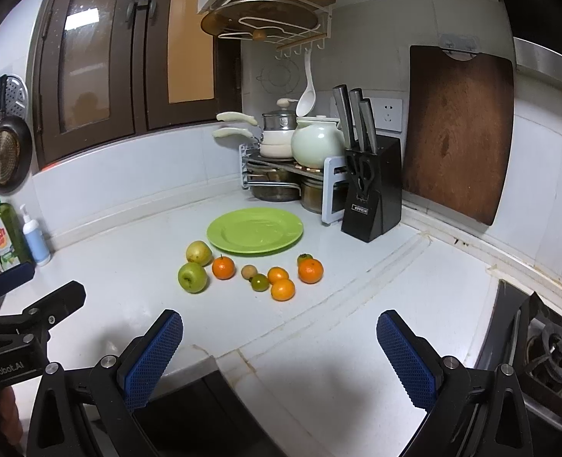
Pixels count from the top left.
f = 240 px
Is the surface at x=143, y=161 more distant from the camera than 350 mm? Write 1 for yes and 0 for no. -> 1
Not the pixel distance, the real one: how far is the surface at x=299, y=57 from the surface at x=143, y=161 (millimeters)? -> Approximately 589 mm.
i need the depth for the surface at x=153, y=115
[millimeters] -> Somewhere near 631 mm.
What's the distance from my viewpoint to the surface at x=187, y=416 (millimeters)? -> Estimated at 197 mm.
Find the real distance, not the image one, between the surface at x=293, y=292 and the surface at x=477, y=211. [millimeters] -> The distance is about 447 mm.
How much more distant than the surface at x=293, y=292 is the surface at x=299, y=57 (millimeters)? -> 263 mm farther.
Okay, the surface at x=477, y=211 versus the surface at x=141, y=215: which one's closer to the camera? -> The surface at x=477, y=211, I think.
